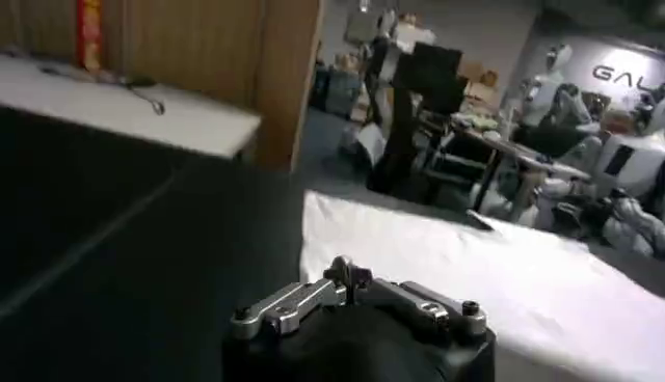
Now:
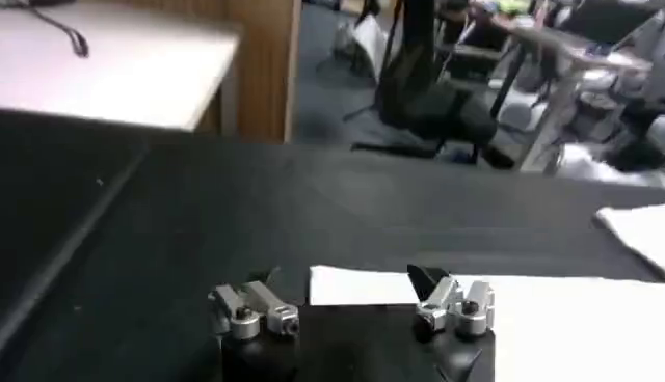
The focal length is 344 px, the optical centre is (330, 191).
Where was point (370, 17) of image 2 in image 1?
[372, 125]
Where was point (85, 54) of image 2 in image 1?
[162, 114]
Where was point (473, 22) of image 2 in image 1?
[452, 133]
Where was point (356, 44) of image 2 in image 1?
[359, 144]
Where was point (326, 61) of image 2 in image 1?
[331, 158]
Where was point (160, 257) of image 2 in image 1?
[206, 202]
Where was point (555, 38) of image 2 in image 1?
[514, 149]
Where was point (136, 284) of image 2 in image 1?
[194, 208]
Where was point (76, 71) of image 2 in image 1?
[154, 122]
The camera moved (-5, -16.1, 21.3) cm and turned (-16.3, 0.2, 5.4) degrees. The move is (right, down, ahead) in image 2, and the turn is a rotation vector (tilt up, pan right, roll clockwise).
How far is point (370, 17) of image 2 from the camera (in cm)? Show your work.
Match in image 1: (372, 125)
Lens distortion: small
Without the rotation = (372, 125) rotated by (16.3, -0.2, -5.4) degrees = (363, 10)
Shift in x = 363 - 370 = -7 px, too small to triangulate
Depth by eye ~ 326.4 cm
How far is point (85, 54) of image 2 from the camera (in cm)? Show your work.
Match in image 1: (162, 114)
Lens distortion: small
Without the rotation = (162, 114) rotated by (16.3, -0.2, -5.4) degrees = (130, 20)
Shift in x = 130 - 85 = 45 px
Pixels from centre = 130 - 330 = -200 px
Depth = (focal length * move right - pixels from centre * move ahead) / shift = (344 * (-5) - (-200) * 21.3) / 45 = (-1720 - (-4260)) / 45 = 2540 / 45 = 56.4 cm
